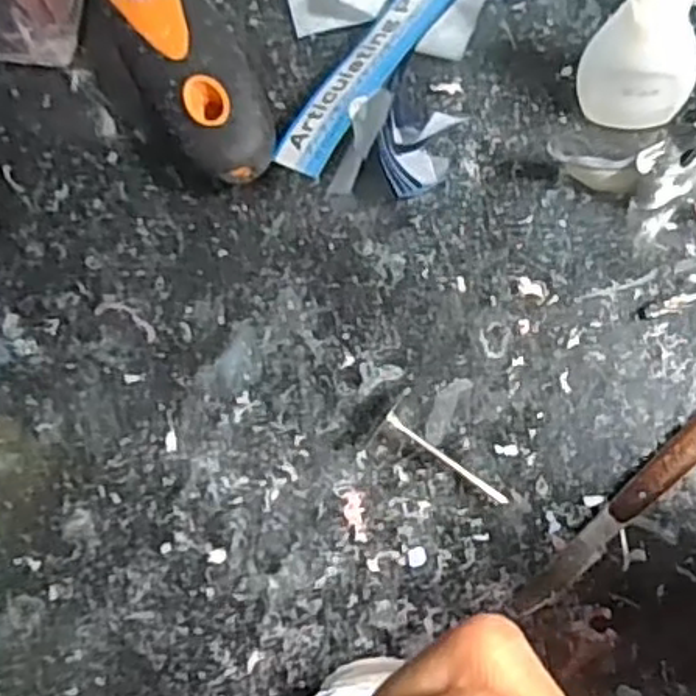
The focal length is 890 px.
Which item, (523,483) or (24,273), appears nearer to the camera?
(523,483)

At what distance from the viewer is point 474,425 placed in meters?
0.275

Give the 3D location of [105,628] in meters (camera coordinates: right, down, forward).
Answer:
(-0.069, 0.085, 0.281)

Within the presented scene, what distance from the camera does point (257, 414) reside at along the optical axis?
28.7 cm

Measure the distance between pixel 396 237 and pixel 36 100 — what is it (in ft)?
0.404

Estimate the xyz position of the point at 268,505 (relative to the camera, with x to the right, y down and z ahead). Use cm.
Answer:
(-2.2, 4.9, 28.0)

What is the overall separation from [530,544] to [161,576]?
0.365 ft

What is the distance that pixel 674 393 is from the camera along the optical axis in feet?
0.876

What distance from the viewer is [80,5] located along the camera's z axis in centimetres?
32.3

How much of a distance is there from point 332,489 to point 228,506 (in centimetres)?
3.2

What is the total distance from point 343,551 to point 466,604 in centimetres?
4.1

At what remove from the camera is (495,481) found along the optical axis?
270mm

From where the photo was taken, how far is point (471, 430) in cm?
27.5

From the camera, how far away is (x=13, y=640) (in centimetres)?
28.5

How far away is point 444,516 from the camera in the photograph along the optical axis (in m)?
0.270

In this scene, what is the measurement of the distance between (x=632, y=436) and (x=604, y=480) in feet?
0.054

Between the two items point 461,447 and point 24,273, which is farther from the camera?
point 24,273

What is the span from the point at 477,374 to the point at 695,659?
0.363ft

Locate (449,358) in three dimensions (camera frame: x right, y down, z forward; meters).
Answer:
(0.033, 0.004, 0.281)

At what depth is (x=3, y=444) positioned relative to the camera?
298mm
